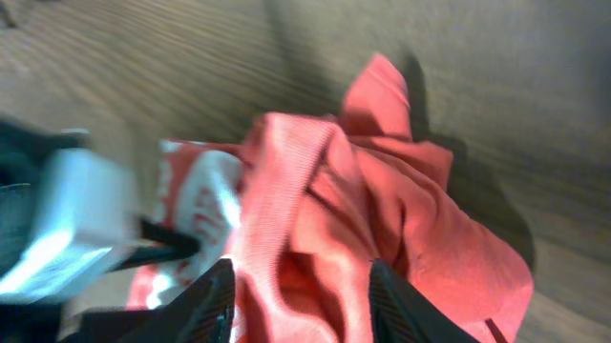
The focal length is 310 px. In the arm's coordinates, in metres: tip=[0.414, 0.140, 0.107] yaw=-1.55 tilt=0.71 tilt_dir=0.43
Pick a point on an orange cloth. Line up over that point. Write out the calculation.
Orange cloth: pixel (348, 205)
Going straight down, the gripper lands at: (338, 267)
Gap right in the image ~ 0.006 m
Gap up in the image ~ 0.029 m
Image right, in the arm's axes = (cos(yaw), sin(yaw)) = (cos(-1.55), sin(-1.55)) = (0.021, -1.000)
Image up, in the arm's axes = (-sin(yaw), cos(yaw)) = (1.000, 0.021)
Move = gap right * image right + gap up * image up = 0.006 * (0.021, -1.000) + 0.029 * (1.000, 0.021) = (0.029, -0.005) m
New position = tip + move = (0.414, 0.140) + (0.029, -0.005) = (0.443, 0.135) m
Distance to move = sqrt(0.029**2 + (-0.005)**2) = 0.029 m
Already lined up (within 0.02 m)? 0.029 >= 0.02, so no
